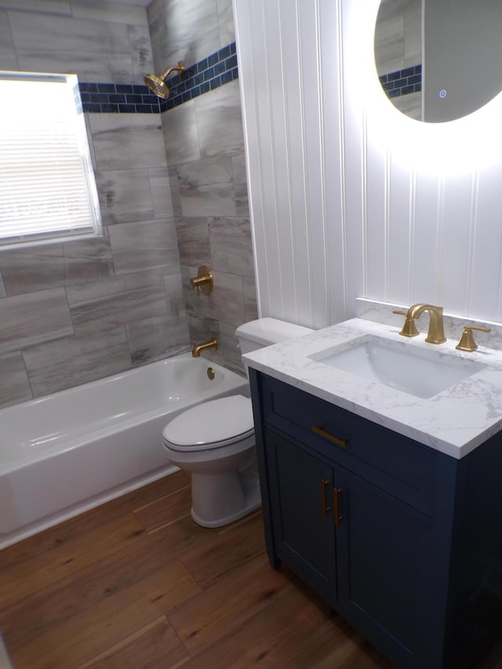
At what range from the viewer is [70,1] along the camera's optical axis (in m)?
2.37

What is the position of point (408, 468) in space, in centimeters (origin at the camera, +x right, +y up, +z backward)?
(37, -31, -108)

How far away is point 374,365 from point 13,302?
6.43 feet

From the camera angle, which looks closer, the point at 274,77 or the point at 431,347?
the point at 431,347

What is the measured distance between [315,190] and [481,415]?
3.70 feet

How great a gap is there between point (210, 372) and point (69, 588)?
1316mm

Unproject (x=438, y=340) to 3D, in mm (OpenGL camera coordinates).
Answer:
(584, -20, -1436)

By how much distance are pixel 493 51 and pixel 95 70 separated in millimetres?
2089

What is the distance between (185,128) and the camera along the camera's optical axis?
8.34 ft

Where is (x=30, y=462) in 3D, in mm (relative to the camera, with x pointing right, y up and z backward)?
(-985, -572, -2066)

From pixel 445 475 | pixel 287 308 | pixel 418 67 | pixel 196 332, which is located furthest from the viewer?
pixel 196 332

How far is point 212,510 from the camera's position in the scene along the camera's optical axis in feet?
6.70

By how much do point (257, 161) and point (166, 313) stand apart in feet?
4.28

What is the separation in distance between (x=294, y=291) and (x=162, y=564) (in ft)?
4.18

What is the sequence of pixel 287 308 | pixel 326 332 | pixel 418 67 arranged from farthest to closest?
pixel 287 308, pixel 326 332, pixel 418 67

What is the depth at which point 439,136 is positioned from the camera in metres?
1.36

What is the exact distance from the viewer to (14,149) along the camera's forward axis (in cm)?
242

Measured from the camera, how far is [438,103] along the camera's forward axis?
135 cm

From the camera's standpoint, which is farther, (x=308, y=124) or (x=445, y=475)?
(x=308, y=124)

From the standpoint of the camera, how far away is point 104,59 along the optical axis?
8.27ft

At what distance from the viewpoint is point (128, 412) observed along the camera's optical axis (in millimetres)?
2932

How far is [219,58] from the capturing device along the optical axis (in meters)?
2.13

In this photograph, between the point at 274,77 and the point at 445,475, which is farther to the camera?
the point at 274,77
